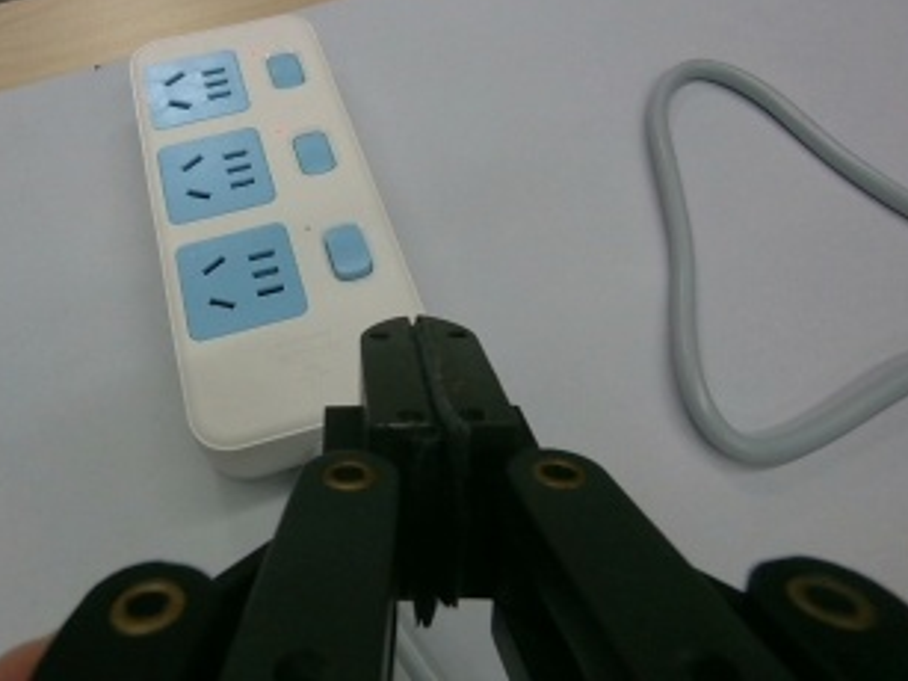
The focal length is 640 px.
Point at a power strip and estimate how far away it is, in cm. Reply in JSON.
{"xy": [285, 267], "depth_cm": 18.8}
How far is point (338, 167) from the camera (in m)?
0.208
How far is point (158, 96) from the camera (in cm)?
22.4
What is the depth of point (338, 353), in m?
0.175
